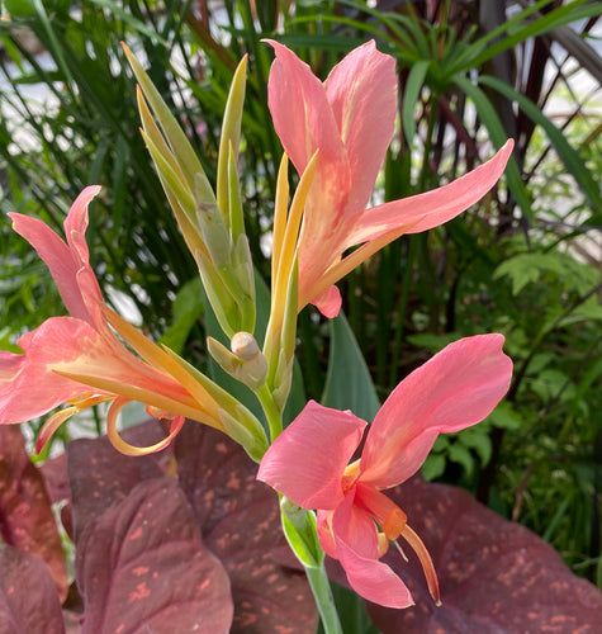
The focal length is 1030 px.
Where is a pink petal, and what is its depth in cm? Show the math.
Position in the image: (301, 145)
Edges: (290, 51), (311, 294)
Size in the image = sqrt((311 - 290)^2 + (294 - 51)^2) = 244 px
Physical size: about 8.9 cm
Depth = focal length * physical size / size in the image = 1030 * 8.9 / 244 = 37.6 cm
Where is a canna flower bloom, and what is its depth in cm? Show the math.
Position in the image: (352, 165)
Edges: (335, 66), (337, 312)
Size in the image = sqrt((337 - 335)^2 + (312 - 66)^2) = 246 px
Physical size: about 9.1 cm
Depth = focal length * physical size / size in the image = 1030 * 9.1 / 246 = 38.1 cm
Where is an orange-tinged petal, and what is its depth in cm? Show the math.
Position in the image: (364, 114)
Edges: (363, 208), (366, 42)
Size in the image = sqrt((366 - 363)^2 + (208 - 42)^2) = 166 px
Physical size: about 6.1 cm
Depth = focal length * physical size / size in the image = 1030 * 6.1 / 166 = 37.8 cm
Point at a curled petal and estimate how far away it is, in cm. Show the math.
Position in the image: (435, 407)
Edges: (360, 477), (502, 342)
Size in the image = sqrt((502 - 360)^2 + (477 - 342)^2) = 196 px
Physical size: about 6.5 cm
Depth = focal length * physical size / size in the image = 1030 * 6.5 / 196 = 34.2 cm
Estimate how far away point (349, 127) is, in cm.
38.5
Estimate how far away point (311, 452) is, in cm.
33.4
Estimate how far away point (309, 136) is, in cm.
37.3
